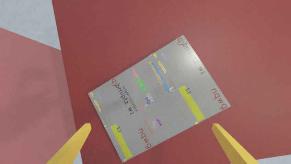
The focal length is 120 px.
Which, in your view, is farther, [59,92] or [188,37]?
[59,92]

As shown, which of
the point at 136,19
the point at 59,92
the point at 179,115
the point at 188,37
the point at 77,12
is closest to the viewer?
the point at 179,115

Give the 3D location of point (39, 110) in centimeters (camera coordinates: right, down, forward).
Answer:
(-45.5, 12.3, 51.7)

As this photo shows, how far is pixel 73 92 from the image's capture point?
0.950 feet

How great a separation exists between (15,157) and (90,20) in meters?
0.52

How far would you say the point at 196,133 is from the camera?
241mm

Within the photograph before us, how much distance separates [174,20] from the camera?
26.2cm

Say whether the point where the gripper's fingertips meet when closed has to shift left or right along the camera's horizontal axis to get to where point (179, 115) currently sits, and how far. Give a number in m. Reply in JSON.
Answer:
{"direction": "right", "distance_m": 0.060}

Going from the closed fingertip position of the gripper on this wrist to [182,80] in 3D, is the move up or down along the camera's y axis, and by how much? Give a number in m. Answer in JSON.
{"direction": "up", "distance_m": 0.041}

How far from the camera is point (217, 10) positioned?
0.25 m

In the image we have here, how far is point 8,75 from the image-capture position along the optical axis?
0.44 metres

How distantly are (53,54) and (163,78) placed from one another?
0.71 meters

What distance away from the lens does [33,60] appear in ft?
1.80

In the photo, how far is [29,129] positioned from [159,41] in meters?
0.59

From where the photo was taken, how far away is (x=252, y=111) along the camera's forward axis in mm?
228

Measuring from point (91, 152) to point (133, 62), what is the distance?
0.740 feet

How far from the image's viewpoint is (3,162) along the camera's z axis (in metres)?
0.38

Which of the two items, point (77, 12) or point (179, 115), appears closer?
point (179, 115)

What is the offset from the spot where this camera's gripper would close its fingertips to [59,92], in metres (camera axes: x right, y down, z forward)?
(-0.460, 0.014, 0.532)

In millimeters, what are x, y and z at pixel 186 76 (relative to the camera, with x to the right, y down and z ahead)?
(78, -11, 228)

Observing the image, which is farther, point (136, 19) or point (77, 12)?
point (77, 12)

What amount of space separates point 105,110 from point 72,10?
0.26m

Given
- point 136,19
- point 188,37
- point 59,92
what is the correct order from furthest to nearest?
point 59,92 → point 136,19 → point 188,37

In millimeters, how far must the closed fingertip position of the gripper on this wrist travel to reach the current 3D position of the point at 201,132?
180

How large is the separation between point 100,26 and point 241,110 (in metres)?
0.35

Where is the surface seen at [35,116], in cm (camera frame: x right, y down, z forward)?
(-45.3, 14.3, 49.5)

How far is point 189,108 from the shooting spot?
22.4 cm
